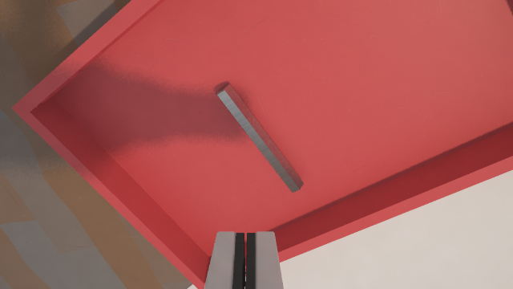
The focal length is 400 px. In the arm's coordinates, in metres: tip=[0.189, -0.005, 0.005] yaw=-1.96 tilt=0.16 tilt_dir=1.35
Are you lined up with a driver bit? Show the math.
Driver bit: pixel (259, 137)
Where the gripper would land: (279, 112)
Offset right in the picture ~ -0.009 m
Offset up in the picture ~ -0.010 m
Picture right, in the arm's axes = (cos(yaw), sin(yaw)) = (cos(-1.96), sin(-1.96)) = (-0.379, -0.925)
Picture up, in the arm's axes = (-sin(yaw), cos(yaw)) = (0.925, -0.379)
Move = offset right * picture right + offset up * picture up = -0.009 * (-0.379, -0.925) + (-0.010) * (0.925, -0.379) = (-0.006, 0.012) m
Goal = tip + move = (0.189, -0.005) + (-0.006, 0.012) = (0.183, 0.007) m
Distance to move = sqrt((-0.006)**2 + 0.012**2) = 0.013 m
Lined up (within 0.02 m)? 0.013 < 0.02, so yes
